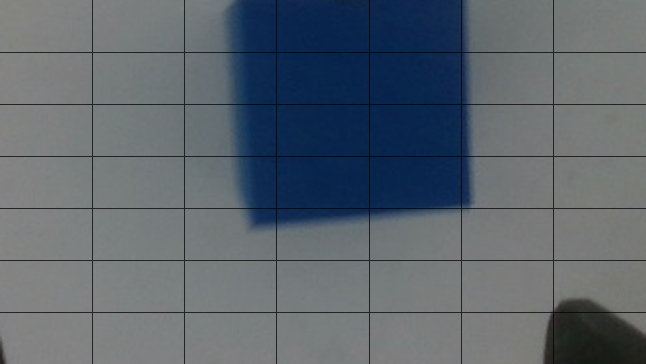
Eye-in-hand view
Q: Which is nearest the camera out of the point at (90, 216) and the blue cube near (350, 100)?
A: the blue cube near (350, 100)
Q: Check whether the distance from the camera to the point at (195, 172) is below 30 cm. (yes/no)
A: yes
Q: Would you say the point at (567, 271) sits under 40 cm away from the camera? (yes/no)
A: yes
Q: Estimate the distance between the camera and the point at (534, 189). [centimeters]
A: ~25.4 cm
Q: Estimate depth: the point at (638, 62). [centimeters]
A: ~25.4 cm
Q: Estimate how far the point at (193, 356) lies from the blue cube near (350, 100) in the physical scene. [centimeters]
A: ~9.5 cm
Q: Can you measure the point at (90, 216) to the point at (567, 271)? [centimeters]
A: ~13.5 cm
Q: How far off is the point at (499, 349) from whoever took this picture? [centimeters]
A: ~25.8 cm
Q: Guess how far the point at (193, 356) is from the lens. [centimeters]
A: ~24.6 cm
